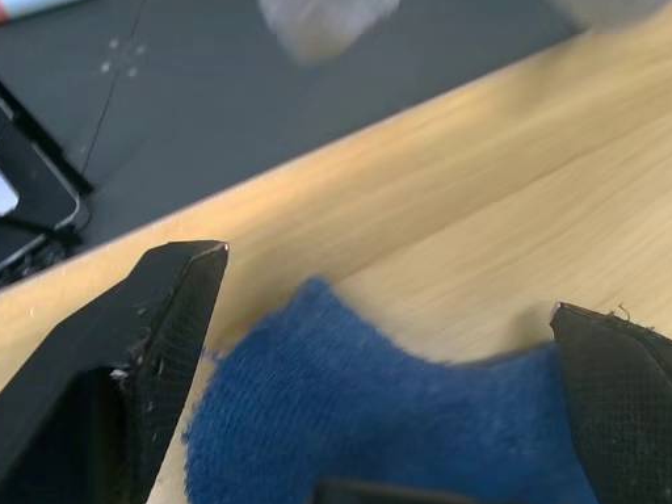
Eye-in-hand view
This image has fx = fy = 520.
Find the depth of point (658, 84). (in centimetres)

14.8 centimetres.

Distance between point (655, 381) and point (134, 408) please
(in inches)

2.8 inches.

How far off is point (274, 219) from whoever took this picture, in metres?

0.134 metres.

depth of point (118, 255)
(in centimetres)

12.8 centimetres.

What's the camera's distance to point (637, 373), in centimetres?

7.5 centimetres.

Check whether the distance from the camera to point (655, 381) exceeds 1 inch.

Yes.

